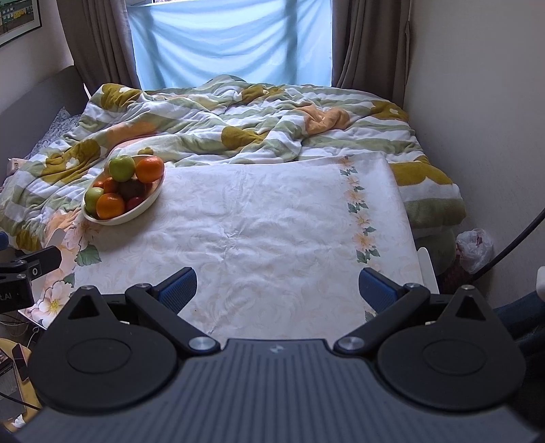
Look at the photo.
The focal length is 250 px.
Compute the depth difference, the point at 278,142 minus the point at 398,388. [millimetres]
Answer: 726
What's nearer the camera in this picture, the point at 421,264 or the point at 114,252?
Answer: point at 421,264
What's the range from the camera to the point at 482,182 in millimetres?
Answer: 636
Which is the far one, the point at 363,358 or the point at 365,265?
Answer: point at 365,265
